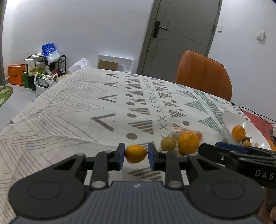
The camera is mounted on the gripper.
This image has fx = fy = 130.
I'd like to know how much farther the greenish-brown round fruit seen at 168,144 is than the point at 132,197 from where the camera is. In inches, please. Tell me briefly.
The gap is 5.8 inches.
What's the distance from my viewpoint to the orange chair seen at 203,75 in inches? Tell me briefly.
29.9 inches, roughly.
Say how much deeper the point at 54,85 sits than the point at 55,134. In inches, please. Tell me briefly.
Around 5.1 inches deeper.
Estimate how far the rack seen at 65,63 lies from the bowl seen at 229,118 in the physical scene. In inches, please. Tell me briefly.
Estimated: 73.7 inches.
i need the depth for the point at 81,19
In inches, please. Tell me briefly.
It's roughly 48.6 inches from the lens.
